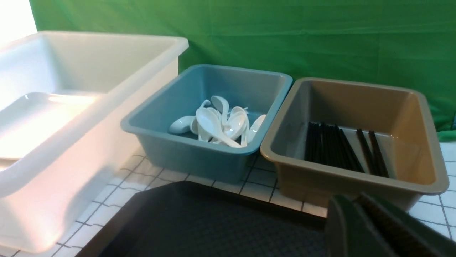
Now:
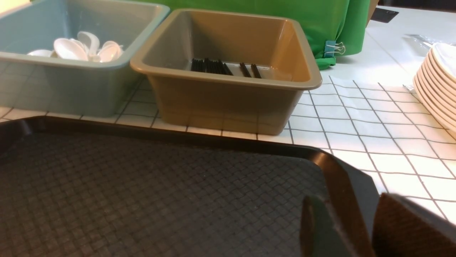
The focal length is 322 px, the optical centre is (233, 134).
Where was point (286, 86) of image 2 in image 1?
[409, 189]
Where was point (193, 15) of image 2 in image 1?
[314, 84]
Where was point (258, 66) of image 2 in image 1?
[377, 133]
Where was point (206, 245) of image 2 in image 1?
out of view
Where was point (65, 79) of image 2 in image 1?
[207, 155]
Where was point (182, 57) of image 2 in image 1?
[299, 122]
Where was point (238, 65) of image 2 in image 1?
[354, 130]
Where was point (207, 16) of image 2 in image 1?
[327, 85]
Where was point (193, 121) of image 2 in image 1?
[310, 198]
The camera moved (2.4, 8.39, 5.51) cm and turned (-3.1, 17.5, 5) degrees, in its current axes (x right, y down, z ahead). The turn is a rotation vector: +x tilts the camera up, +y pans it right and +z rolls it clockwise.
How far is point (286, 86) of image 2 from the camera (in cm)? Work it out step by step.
In image 1: (409, 189)
Lens distortion: small
Without the rotation = (409, 189) rotated by (3.1, -17.5, -5) degrees = (299, 156)
Disparity in y = 156 − 86 = 70 px
Pixels from centre = 156 − 134 = 22 px
Depth = (focal length × move down − pixels from centre × move ahead) / disparity = (322 × 8.39 − 22 × 5.51) / 70 = (2701.58 − 121.22) / 70 = 2580.36 / 70 = 36.9 cm
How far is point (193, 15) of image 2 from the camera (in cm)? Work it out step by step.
In image 1: (314, 84)
Lens distortion: small
Without the rotation = (314, 84) rotated by (3.1, -17.5, -5) degrees = (209, 65)
Disparity in y = 65 − 15 = 50 px
Pixels from centre = 65 − 134 = -69 px
Depth = (focal length × move down − pixels from centre × move ahead) / disparity = (322 × 8.39 − (-69) × 5.51) / 50 = (2701.58 − (-380.19)) / 50 = 3081.77 / 50 = 61.6 cm
